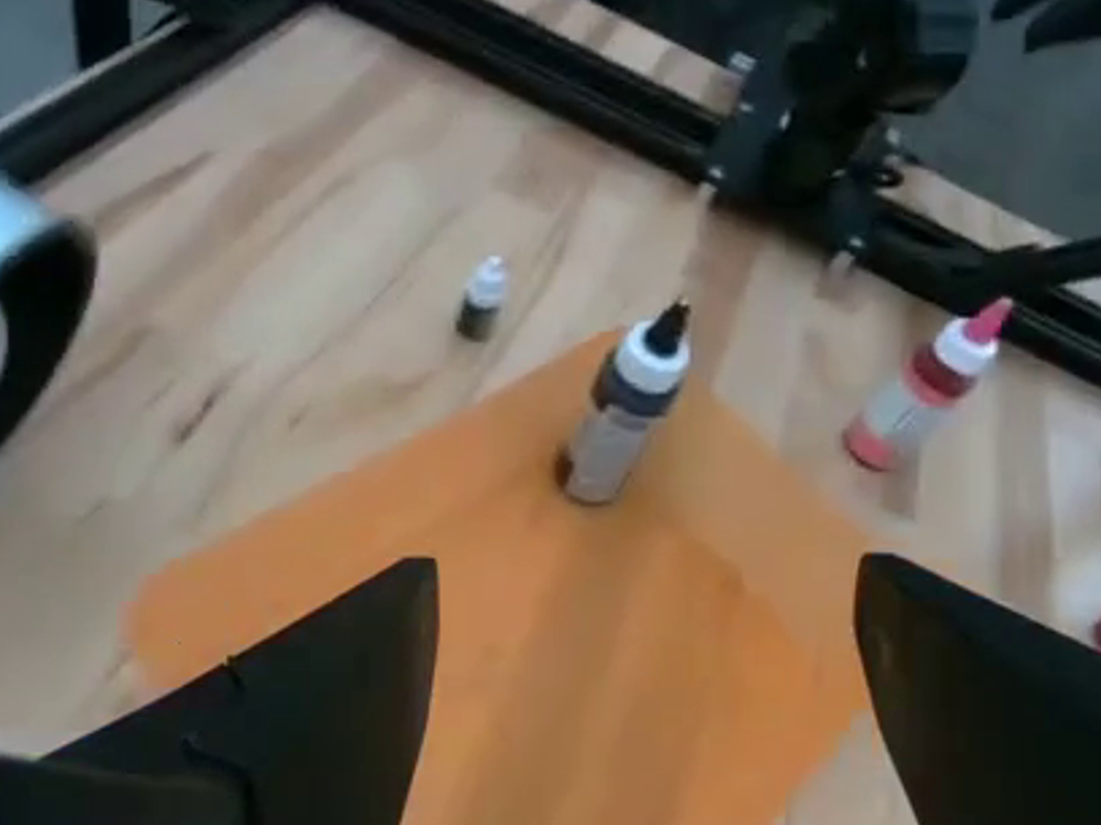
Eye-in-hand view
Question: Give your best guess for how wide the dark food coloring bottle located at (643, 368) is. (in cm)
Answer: 3.2 centimetres

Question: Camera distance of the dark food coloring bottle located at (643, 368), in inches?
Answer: 14.0 inches

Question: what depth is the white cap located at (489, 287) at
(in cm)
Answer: 44.2 centimetres

